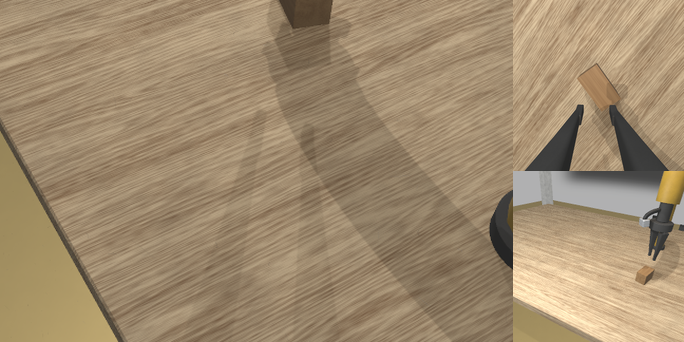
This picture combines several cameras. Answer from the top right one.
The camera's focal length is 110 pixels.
move to the block near 598,87 in tool frame = 0 centimetres to the right, 1 centimetre up and 6 centimetres forward.
